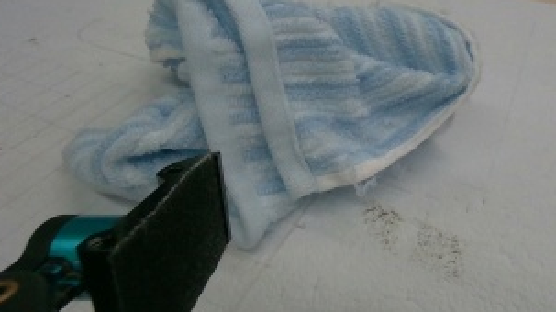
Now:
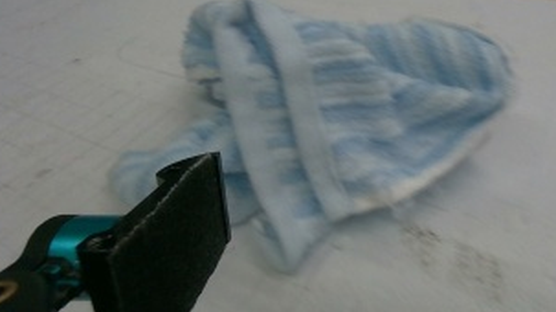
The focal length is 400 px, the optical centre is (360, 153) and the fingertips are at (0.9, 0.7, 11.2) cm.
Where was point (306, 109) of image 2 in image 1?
[271, 85]
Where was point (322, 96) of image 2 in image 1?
[286, 73]
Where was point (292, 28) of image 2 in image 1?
[258, 3]
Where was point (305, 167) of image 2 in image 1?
[269, 144]
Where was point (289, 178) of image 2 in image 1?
[252, 155]
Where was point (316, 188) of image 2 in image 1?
[280, 165]
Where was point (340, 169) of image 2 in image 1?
[304, 147]
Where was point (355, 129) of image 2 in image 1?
[319, 108]
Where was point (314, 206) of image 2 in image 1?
[277, 184]
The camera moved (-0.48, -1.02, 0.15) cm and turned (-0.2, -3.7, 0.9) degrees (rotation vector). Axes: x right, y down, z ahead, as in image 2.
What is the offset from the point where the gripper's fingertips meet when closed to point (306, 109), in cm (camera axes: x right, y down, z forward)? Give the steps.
Same point in image 1: (271, 85)
Lens distortion: small
Corrected for the turn = (271, 85) rotated by (0.2, 3.7, -0.9) degrees = (297, 86)
Shift in y = 86 - 109 = -23 px
Pixels from centre = 86 - 153 = -67 px
Depth = (focal length * move down - pixels from centre * move ahead) / shift = (400 * (-1.02) - (-67) * 0.15) / (-23) = (-408 - (-10.05)) / (-23) = -397.95 / (-23) = 17.3 cm
Right of the camera = (x - centre x) * depth / focal length = (306 - 360) * 17.3 / 400 = -2.3 cm
Down from the camera = (y - centre y) * depth / focal length = (109 - 153) * 17.3 / 400 = -1.9 cm
Offset = (right, down, depth) - fingertips = (-2.3, -1.9, 17.3) - (0.9, 0.7, 11.2) = (-3.2, -2.6, 6.1) cm
Between the fingers? no
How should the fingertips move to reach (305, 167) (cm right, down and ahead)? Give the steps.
Same point in image 1: (269, 144)
Lens distortion: small
Corrected for the turn = (269, 144) rotated by (0.2, 3.7, -0.9) degrees = (296, 144)
Shift in y = 144 - 167 = -23 px
Pixels from centre = 144 - 153 = -9 px
Depth = (focal length * move down - pixels from centre * move ahead) / shift = (400 * (-1.02) - (-9) * 0.15) / (-23) = (-408 - (-1.35)) / (-23) = -406.65 / (-23) = 17.7 cm
Right of the camera = (x - centre x) * depth / focal length = (305 - 360) * 17.7 / 400 = -2.4 cm
Down from the camera = (y - centre y) * depth / focal length = (167 - 153) * 17.7 / 400 = 0.6 cm
Offset = (right, down, depth) - fingertips = (-2.4, 0.6, 17.7) - (0.9, 0.7, 11.2) = (-3.3, -0.1, 6.5) cm
Between the fingers? no
